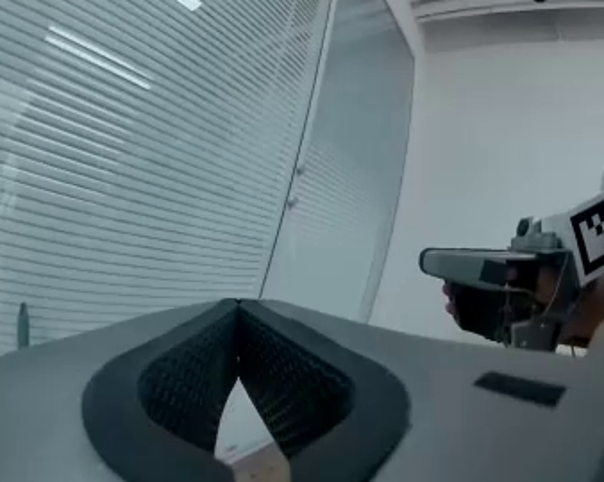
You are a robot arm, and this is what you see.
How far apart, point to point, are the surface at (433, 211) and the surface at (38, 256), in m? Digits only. 2.050
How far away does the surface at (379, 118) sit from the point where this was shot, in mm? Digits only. 1309
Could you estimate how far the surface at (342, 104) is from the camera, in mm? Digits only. 997
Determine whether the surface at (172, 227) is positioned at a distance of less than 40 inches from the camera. Yes.
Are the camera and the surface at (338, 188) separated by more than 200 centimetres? No.
